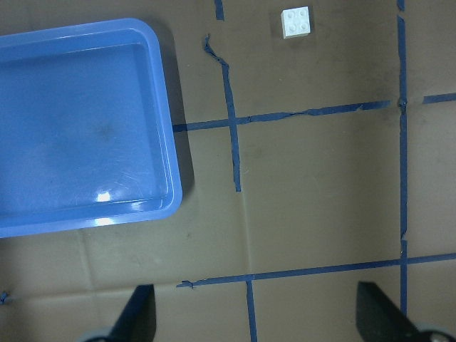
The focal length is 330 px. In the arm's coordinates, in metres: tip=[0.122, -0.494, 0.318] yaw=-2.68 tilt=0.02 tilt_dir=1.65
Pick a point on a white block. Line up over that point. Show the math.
White block: pixel (295, 18)
Where the gripper would land: (240, 181)
Gap right in the picture: about 0.074 m
Gap up in the picture: about 0.212 m
Picture right, in the arm's axes = (cos(yaw), sin(yaw)) = (cos(-2.68), sin(-2.68)) = (-0.895, -0.445)
Picture up, in the arm's axes = (-sin(yaw), cos(yaw)) = (0.445, -0.895)
Move = gap right * picture right + gap up * picture up = 0.074 * (-0.895, -0.445) + 0.212 * (0.445, -0.895) = (0.028, -0.223) m
Goal = tip + move = (0.122, -0.494) + (0.028, -0.223) = (0.150, -0.717) m
Length of the move = sqrt(0.028^2 + (-0.223)^2) = 0.225 m
Lined up before moving (within 0.02 m)? 0.225 >= 0.02, so no
